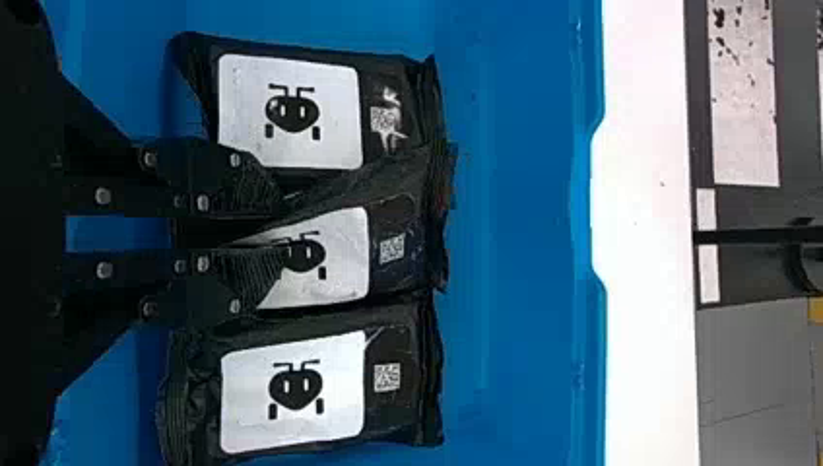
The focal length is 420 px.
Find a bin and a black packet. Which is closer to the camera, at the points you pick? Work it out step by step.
Bin: pixel (515, 49), depth ~ 25.8 cm
Black packet: pixel (297, 383), depth ~ 19.5 cm
Depths: 19.5 < 25.8
Answer: black packet
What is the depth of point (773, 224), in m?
1.67
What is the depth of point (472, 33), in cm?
27.6
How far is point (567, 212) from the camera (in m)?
0.22
